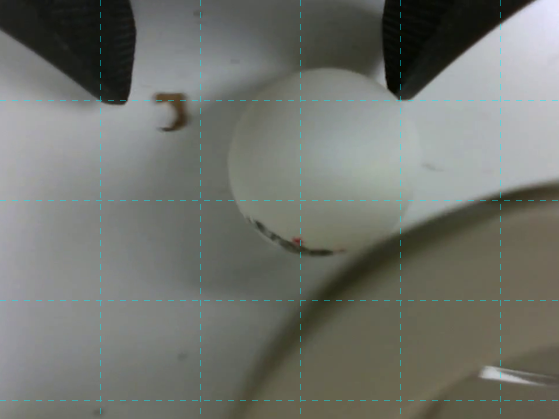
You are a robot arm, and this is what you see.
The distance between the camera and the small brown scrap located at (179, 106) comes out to 13.0 cm.
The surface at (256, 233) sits 14.1 cm from the camera.
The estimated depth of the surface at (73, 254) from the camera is 14.2 cm.
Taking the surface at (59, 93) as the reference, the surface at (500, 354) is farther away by 2.1 cm.
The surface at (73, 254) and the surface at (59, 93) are 4.2 cm apart.
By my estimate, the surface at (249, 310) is 14.8 cm from the camera.
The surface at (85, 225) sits 13.9 cm from the camera.
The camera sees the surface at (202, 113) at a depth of 13.1 cm.
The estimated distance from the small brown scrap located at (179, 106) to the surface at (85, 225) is 4.1 cm.
